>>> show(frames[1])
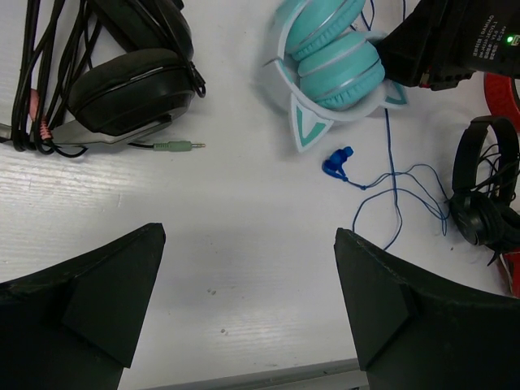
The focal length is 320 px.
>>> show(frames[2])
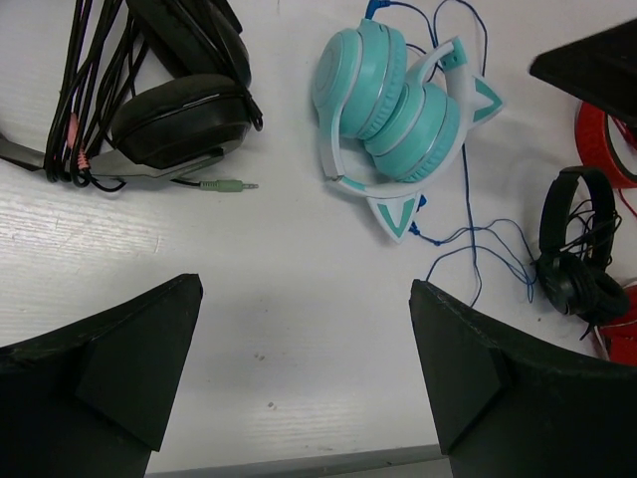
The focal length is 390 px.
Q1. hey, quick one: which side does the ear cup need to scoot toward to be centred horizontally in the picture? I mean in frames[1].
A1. Left.

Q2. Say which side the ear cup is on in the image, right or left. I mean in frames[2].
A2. Left.

